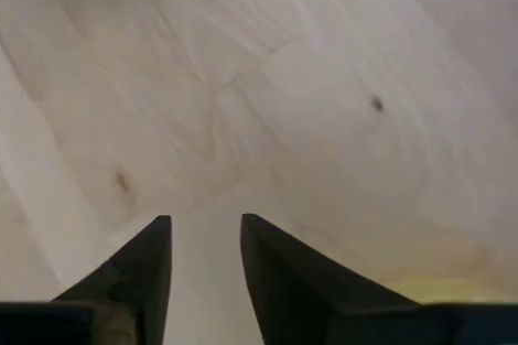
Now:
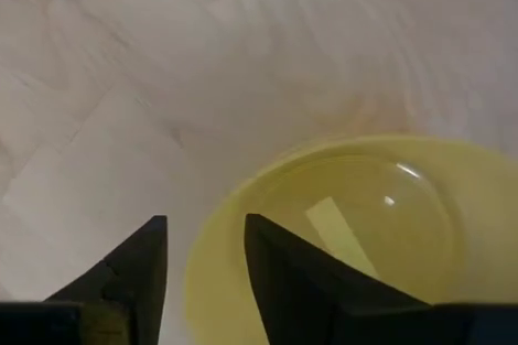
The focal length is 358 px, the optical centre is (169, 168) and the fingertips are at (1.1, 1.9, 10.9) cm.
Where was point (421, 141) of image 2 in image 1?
out of view
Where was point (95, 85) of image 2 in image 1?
[237, 167]
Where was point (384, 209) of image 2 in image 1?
out of view
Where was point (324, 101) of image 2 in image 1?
[450, 245]
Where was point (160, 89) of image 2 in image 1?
[297, 188]
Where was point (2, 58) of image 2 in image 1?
[162, 121]
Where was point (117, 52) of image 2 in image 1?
[268, 146]
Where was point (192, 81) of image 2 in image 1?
[331, 190]
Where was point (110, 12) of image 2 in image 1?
[273, 114]
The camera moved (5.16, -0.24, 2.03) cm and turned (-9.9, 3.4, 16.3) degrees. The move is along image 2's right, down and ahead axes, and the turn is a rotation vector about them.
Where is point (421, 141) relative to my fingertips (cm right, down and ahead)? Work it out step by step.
In image 1: out of view, so can't triangulate
Depth ~ 13.3 cm
Right of the camera = (x - centre x) * depth / focal length = (421 - 169) * 13.3 / 358 = 9.4 cm
Down from the camera = (y - centre y) * depth / focal length = (141 - 168) * 13.3 / 358 = -1.0 cm
Offset = (right, down, depth) - fingertips = (9.4, -1.0, 13.3) - (1.1, 1.9, 10.9) = (8.3, -2.9, 2.4) cm
Between the fingers? no
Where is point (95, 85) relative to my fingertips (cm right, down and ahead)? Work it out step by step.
In image 1: (237, 167)
Lens distortion: small
Without the rotation = (237, 167) rotated by (9.9, -3.4, -16.3) degrees = (205, 89)
Parallax in x = 205 - 95 = 110 px
Pixels from centre = 205 - 169 = 36 px
Depth = (focal length * move right - pixels from centre * move ahead) / parallax = (358 * 5.16 - 36 * 2.03) / 110 = (1847.28 - 73.08) / 110 = 1774.2 / 110 = 16.1 cm
Right of the camera = (x - centre x) * depth / focal length = (95 - 169) * 16.1 / 358 = -3.3 cm
Down from the camera = (y - centre y) * depth / focal length = (85 - 168) * 16.1 / 358 = -3.7 cm
Offset = (right, down, depth) - fingertips = (-3.3, -3.7, 16.1) - (1.1, 1.9, 10.9) = (-4.4, -5.6, 5.2) cm
Between the fingers? no
